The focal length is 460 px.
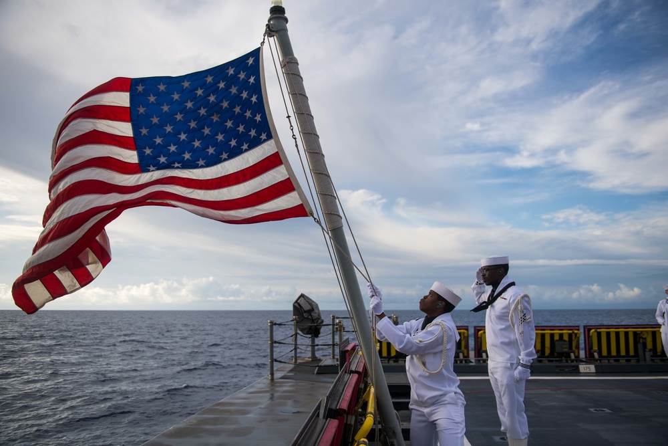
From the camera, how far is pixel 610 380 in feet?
37.2

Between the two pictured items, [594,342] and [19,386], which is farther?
[19,386]

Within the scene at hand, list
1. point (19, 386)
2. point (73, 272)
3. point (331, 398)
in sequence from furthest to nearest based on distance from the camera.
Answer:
point (19, 386) > point (73, 272) > point (331, 398)

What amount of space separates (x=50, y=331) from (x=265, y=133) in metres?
83.9

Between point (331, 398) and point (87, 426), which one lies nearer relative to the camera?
point (331, 398)

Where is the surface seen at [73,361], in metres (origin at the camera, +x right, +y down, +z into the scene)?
(-19.35, 10.26, 34.41)

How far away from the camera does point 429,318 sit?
483 centimetres

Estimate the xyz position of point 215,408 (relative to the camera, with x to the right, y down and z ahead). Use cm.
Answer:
(-239, 373, 935)

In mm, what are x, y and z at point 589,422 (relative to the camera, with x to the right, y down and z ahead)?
(4112, 3204, 7465)

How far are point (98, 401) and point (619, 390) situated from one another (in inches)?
761

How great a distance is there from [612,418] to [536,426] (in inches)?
58.4

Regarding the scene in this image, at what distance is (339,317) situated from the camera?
1402 centimetres

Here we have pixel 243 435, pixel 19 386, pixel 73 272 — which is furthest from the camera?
pixel 19 386

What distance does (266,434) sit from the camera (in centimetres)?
749

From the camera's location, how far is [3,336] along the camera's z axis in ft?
209

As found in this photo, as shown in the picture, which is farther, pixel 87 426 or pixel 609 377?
pixel 87 426

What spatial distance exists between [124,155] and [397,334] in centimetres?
350

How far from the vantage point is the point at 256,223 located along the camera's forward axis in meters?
4.80

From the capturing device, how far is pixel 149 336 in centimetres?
6494

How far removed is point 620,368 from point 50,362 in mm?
36132

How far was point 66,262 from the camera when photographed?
4.75m

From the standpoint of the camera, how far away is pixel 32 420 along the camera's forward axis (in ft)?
54.2

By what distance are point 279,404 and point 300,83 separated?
293 inches
